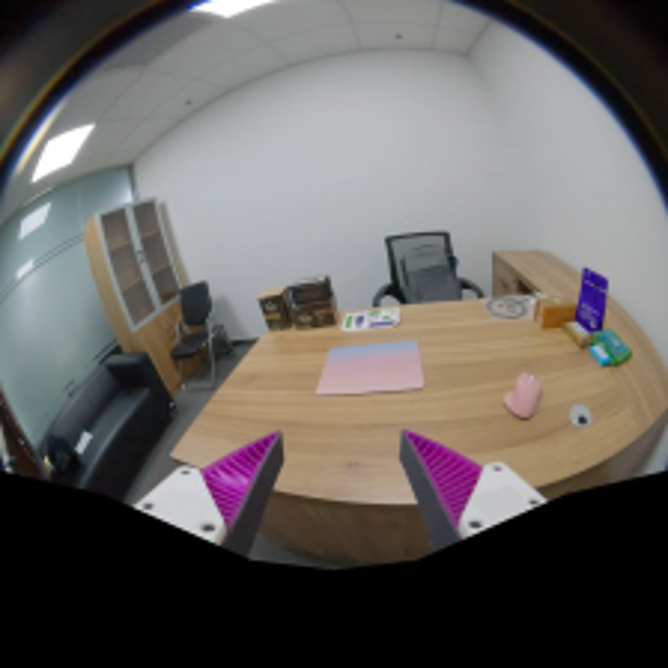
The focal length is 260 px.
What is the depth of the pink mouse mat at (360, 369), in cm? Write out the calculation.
Physical span ≈ 25.1 cm
Edges: (324, 373), (419, 364)
Span in the image = √((419 − 324)² + (373 − 364)²) = 95 px
Distance = focal length × physical span / span in the image = 260 × 25.1 / 95 = 68.7 cm
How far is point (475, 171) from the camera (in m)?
1.436
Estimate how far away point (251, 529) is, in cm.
8.1
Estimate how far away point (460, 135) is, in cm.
131.5
